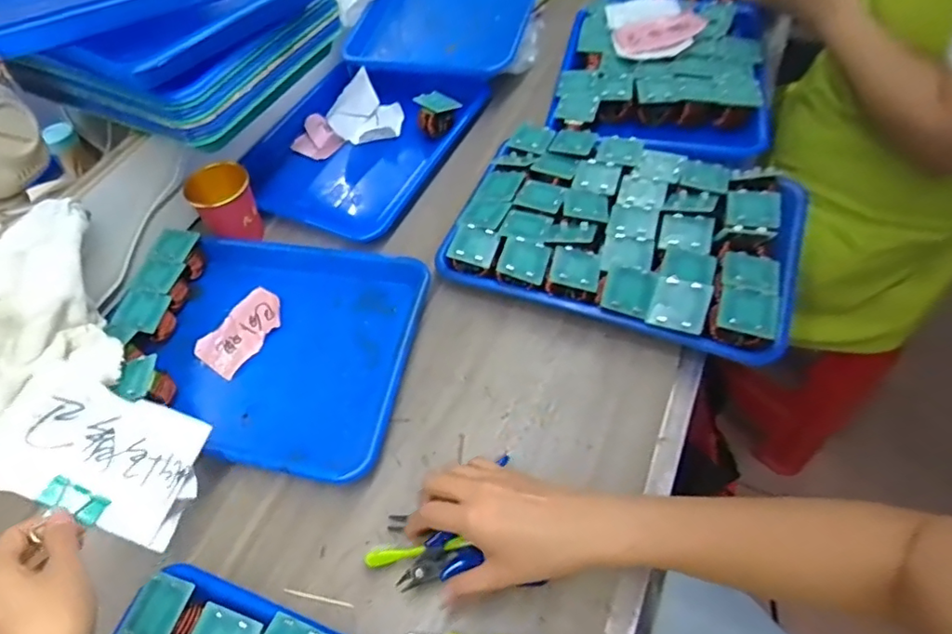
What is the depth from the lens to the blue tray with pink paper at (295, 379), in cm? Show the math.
Opposite edges: (149, 350), (390, 421)
Real size across the view ≈ 25.3 cm
Size in pixels = √((390 - 149)² + (421 - 350)²) = 251 px
Focal length ≈ 550 px
Depth = focal length · real size / size in pixels = 550 · 25.3 / 251 = 55.4 cm
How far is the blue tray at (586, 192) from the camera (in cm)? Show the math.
Opposite edges: (475, 187), (796, 277)
Real size across the view ≈ 34.4 cm
Size in pixels = √((796 - 475)² + (277 - 187)²) = 333 px
Depth = focal length · real size / size in pixels = 550 · 34.4 / 333 = 56.8 cm
